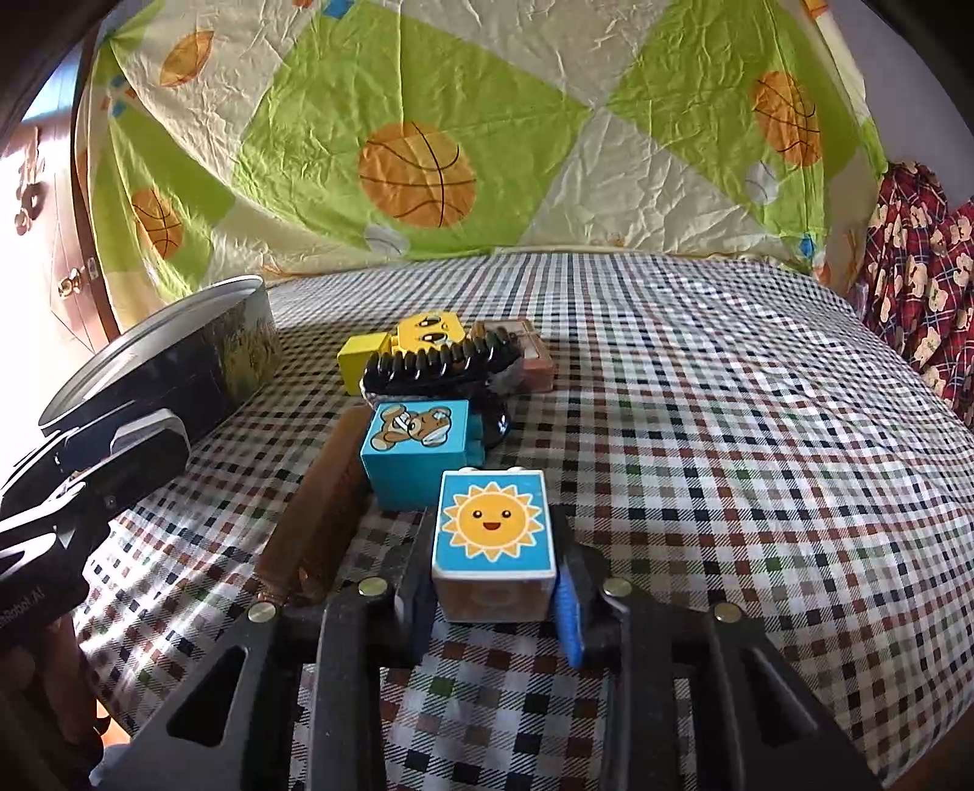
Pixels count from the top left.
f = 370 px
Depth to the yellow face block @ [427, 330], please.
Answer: Approx. 21.2 cm.
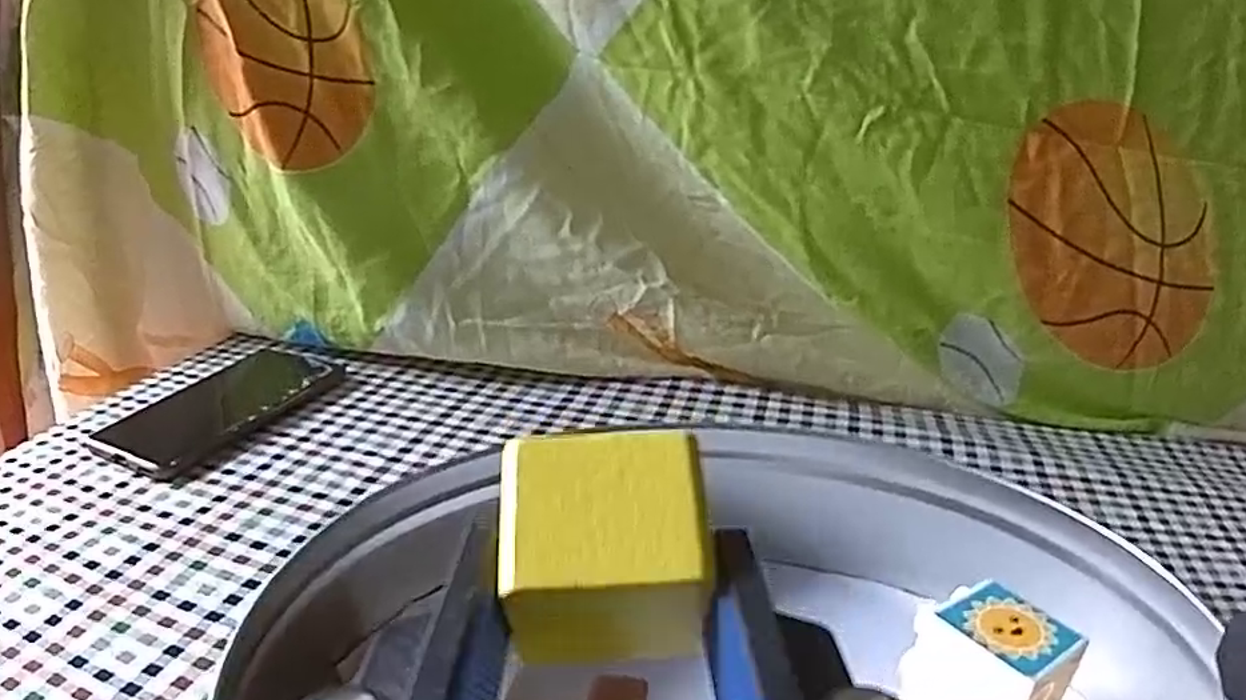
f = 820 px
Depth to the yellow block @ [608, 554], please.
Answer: Approx. 10.5 cm.
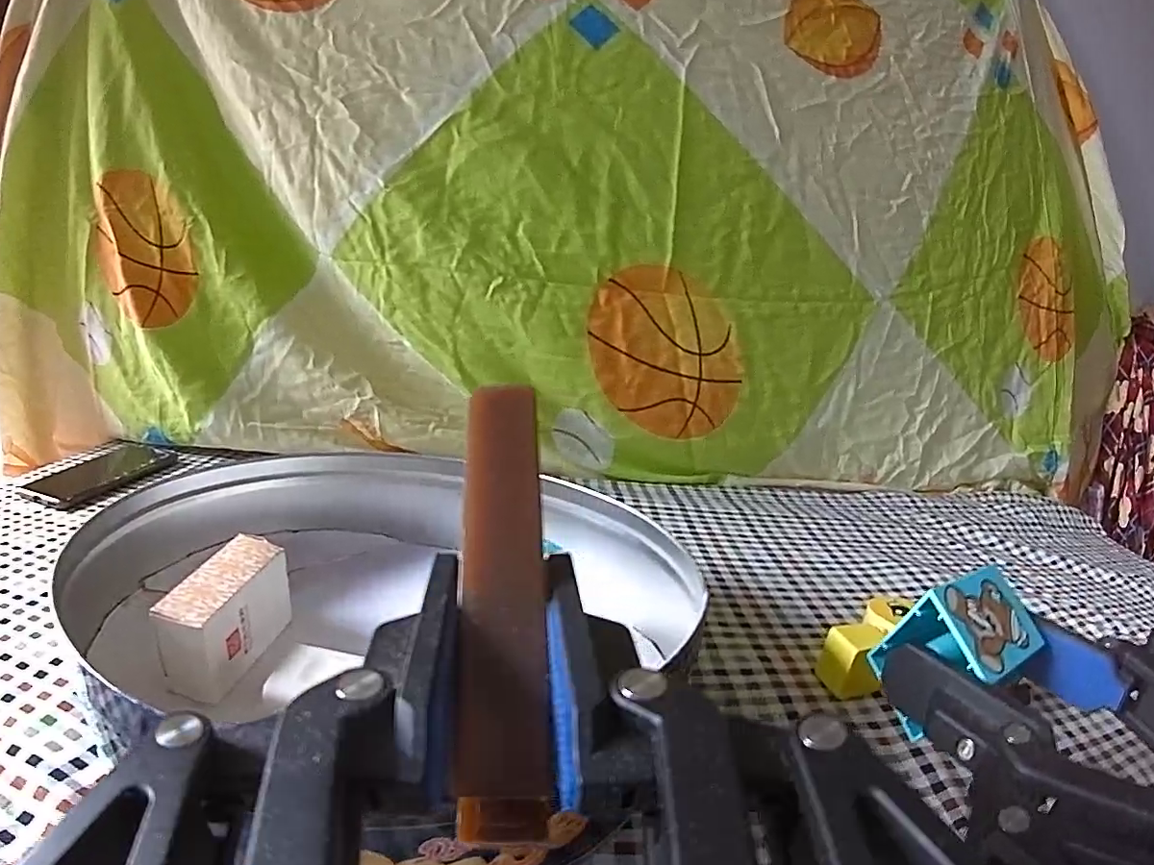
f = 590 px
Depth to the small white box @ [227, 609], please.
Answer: Approx. 20.6 cm.
